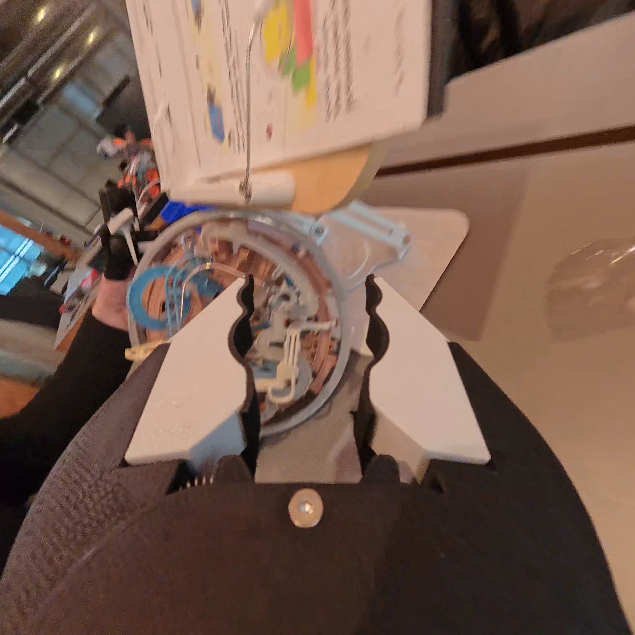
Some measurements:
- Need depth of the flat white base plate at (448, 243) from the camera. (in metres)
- approx. 0.276 m
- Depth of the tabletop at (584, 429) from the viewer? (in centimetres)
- approx. 16.6 cm
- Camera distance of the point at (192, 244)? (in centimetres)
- approx. 24.2 cm
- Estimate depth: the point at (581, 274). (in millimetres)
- approx. 201 mm
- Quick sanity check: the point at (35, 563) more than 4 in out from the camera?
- nope
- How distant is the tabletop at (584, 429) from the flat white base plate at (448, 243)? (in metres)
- approx. 0.172 m
